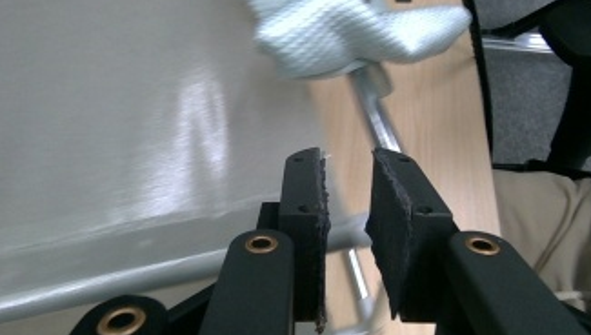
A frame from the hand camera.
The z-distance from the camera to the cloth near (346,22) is 0.147 metres.
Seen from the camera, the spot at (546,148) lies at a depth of 1.102 metres.
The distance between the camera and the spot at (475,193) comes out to 0.349 metres.
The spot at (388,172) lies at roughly 0.095 metres from the camera.
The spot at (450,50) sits 0.449 metres from the camera.
